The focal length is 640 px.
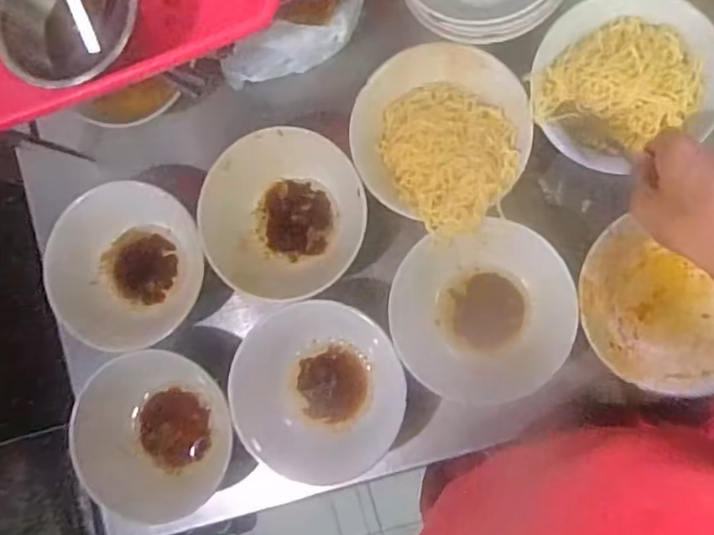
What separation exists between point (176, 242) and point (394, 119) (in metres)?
0.250

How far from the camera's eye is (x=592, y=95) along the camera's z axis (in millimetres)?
528

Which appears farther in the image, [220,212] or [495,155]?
[220,212]

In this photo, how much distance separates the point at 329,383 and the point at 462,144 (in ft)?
0.830

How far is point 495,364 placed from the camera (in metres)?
0.582

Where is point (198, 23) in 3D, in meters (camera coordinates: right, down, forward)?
(-0.121, -0.190, 0.502)

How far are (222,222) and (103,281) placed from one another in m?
0.142

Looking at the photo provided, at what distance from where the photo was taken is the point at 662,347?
0.537 meters

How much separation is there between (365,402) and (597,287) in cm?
23.1

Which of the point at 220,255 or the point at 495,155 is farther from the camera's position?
the point at 220,255

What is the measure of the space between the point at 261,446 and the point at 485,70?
1.268 feet

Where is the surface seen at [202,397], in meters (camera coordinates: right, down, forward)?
(-0.147, 0.125, 0.632)

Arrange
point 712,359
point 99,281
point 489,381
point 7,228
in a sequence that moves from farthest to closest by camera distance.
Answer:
point 7,228 > point 99,281 > point 489,381 > point 712,359

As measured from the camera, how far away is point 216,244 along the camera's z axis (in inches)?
24.23

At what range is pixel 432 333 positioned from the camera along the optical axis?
0.592 meters

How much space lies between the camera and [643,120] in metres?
0.521

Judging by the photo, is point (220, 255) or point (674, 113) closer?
point (674, 113)

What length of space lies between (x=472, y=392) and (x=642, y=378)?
150 millimetres

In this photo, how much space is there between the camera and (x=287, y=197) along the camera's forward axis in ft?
2.028

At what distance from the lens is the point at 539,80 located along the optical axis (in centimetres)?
53.7

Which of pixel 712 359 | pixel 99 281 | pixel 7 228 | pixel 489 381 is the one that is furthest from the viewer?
pixel 7 228

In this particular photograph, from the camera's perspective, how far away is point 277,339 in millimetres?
589

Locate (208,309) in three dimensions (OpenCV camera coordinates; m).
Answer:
(-0.146, 0.041, 0.651)
